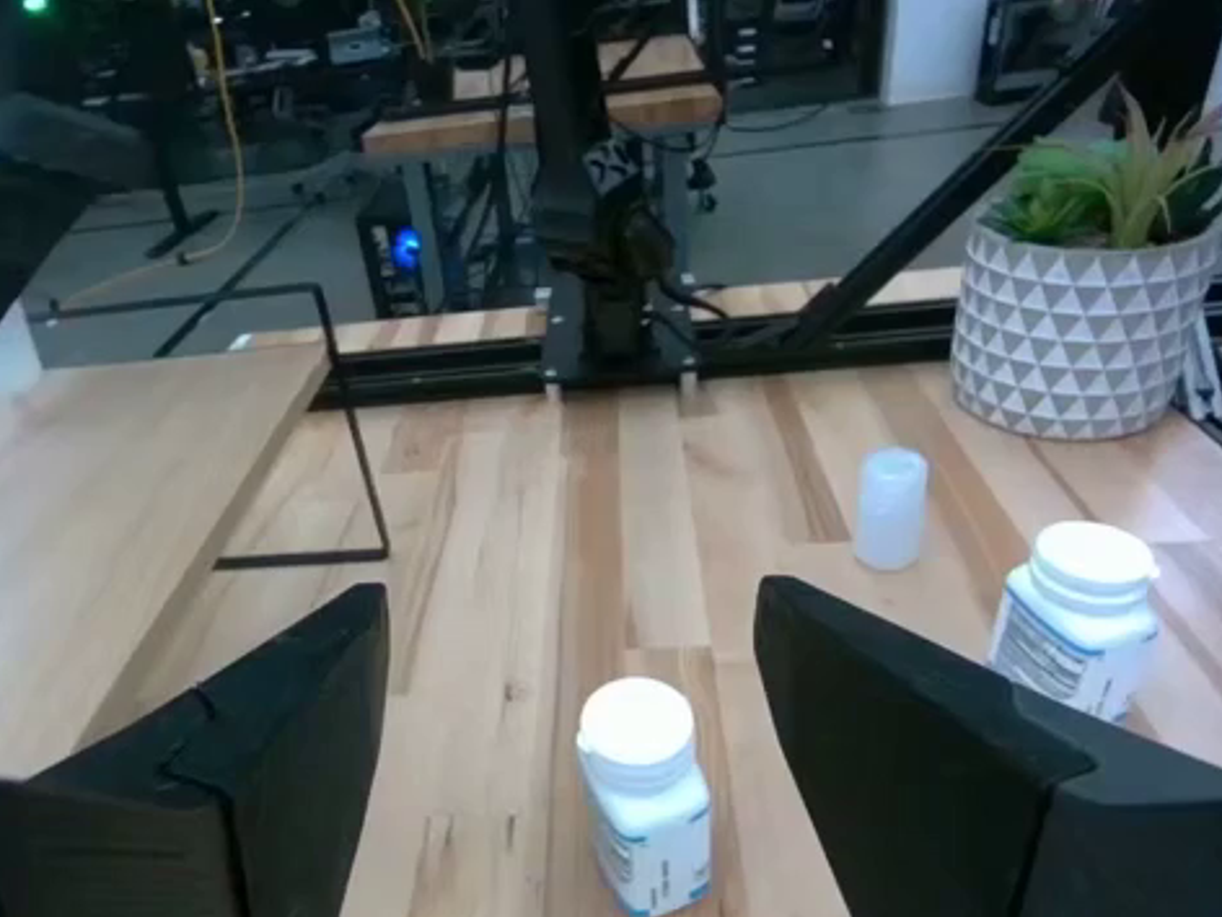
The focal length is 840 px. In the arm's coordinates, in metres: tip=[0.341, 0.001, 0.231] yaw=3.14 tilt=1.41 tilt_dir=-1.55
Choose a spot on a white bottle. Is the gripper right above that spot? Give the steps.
White bottle: pixel (635, 739)
Going straight down, the gripper lands: below the picture
Gap right in the picture ≈ 0.020 m
Gap up in the picture ≈ 0.119 m
Picture right, in the arm's axes = (cos(yaw), sin(yaw)) = (cos(3.14), sin(3.14)) = (-1.000, 0.002)
Picture up, in the arm's axes = (-sin(yaw), cos(yaw)) = (-0.002, -1.000)
Move = gap right × picture right + gap up × picture up = 0.020 × (-1.000, 0.002) + 0.119 × (-0.002, -1.000) = (-0.020, -0.119) m
Goal = tip + move = (0.341, 0.001) + (-0.020, -0.119) = (0.321, -0.118) m
Length of the move = √((-0.020)² + (-0.119)²) = 0.121 m
Lined up (within 0.02 m)? 0.121 ≥ 0.02, so no
